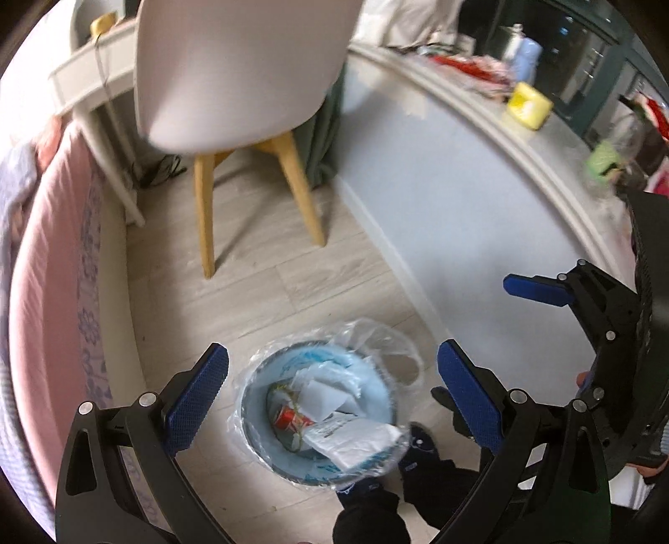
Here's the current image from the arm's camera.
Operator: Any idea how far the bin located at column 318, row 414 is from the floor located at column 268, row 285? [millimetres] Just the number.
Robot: 438
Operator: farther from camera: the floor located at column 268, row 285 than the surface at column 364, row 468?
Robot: yes
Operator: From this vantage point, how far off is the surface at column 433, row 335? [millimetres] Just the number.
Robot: 744
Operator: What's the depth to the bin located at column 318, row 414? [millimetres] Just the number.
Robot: 428
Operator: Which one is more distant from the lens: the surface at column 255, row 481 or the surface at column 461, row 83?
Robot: surface at column 255, row 481
